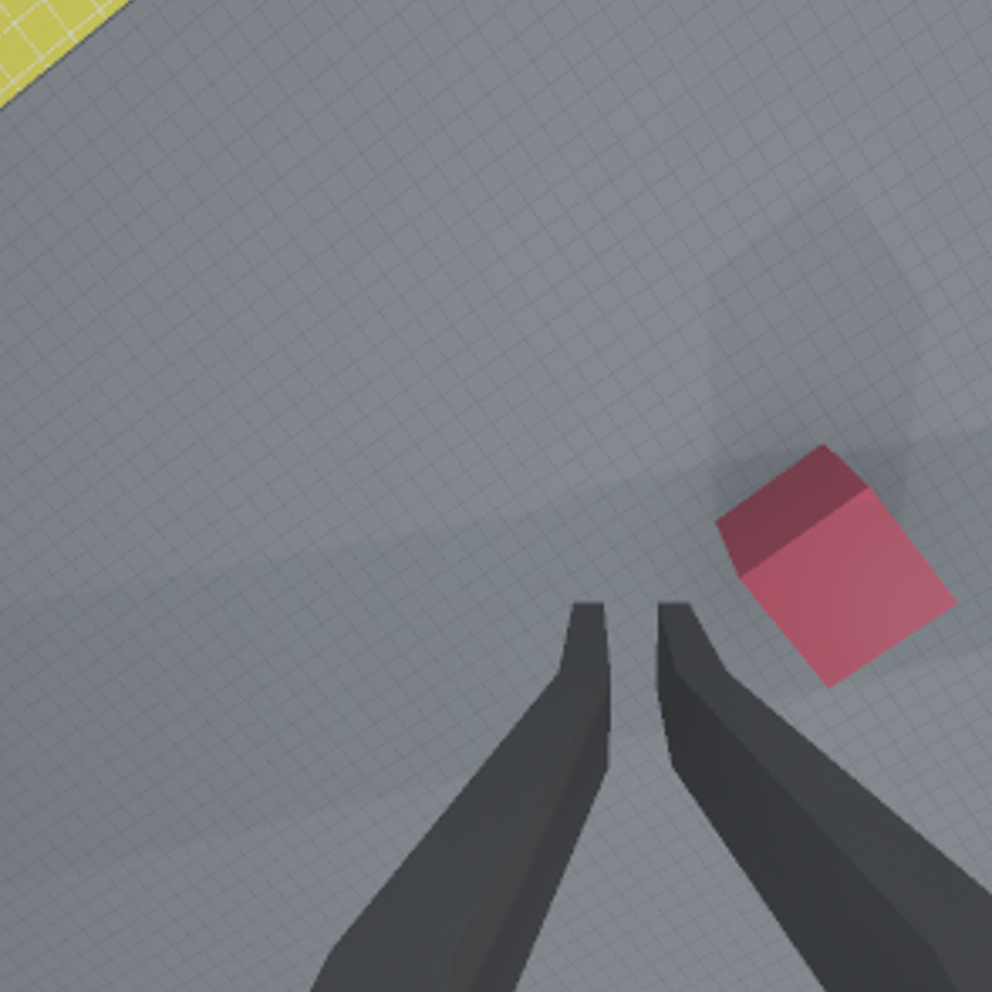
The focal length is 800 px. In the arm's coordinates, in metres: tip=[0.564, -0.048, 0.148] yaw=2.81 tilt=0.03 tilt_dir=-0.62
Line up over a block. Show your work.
Block: pixel (831, 565)
Spot straight below the gripper: (608, 419)
Gap right in the picture ≈ 0.060 m
Gap up in the picture ≈ -0.029 m
Picture right, in the arm's axes = (cos(yaw), sin(yaw)) = (cos(2.81), sin(2.81)) = (-0.946, 0.326)
Picture up, in the arm's axes = (-sin(yaw), cos(yaw)) = (-0.326, -0.946)
Move = gap right · picture right + gap up · picture up = 0.060 · (-0.946, 0.326) + (-0.029) · (-0.326, -0.946) = (-0.047, 0.047) m
Target = tip + move = (0.564, -0.048) + (-0.047, 0.047) = (0.517, -0.001) m
Distance to move = √((-0.047)² + 0.047²) = 0.066 m
Lined up to begin with (within 0.02 m)? 0.066 ≥ 0.02, so no
